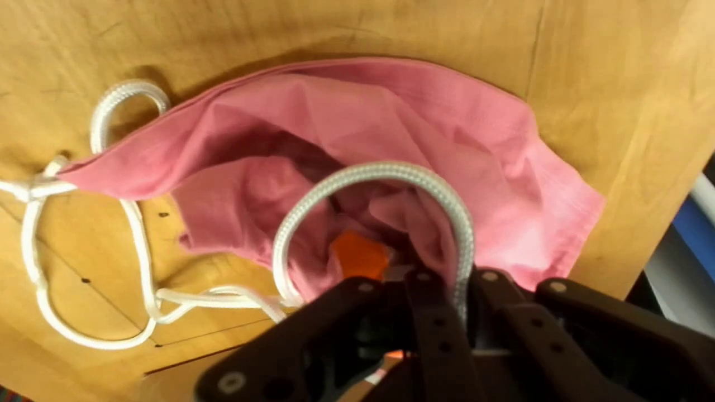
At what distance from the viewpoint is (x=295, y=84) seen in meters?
0.18

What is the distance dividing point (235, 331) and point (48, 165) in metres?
0.20

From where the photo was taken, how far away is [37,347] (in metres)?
0.32

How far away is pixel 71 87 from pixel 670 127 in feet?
1.18

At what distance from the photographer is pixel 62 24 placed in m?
0.17

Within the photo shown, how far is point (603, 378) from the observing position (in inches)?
3.03

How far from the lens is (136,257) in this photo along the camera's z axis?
0.904ft

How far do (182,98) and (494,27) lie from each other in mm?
160

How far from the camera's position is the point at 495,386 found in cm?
8.6

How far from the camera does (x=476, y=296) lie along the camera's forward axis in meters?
0.12

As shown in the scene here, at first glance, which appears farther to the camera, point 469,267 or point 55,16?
point 55,16

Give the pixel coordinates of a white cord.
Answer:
[148,279]

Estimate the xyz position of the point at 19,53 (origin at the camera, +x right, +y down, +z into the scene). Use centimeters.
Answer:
(-14.8, -6.6, 17.9)

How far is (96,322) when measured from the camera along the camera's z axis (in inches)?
12.36

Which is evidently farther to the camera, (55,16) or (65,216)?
(65,216)

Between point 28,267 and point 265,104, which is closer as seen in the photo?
point 265,104

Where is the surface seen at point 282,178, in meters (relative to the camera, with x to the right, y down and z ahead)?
(-0.035, -0.012, 0.190)

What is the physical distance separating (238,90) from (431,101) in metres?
0.10
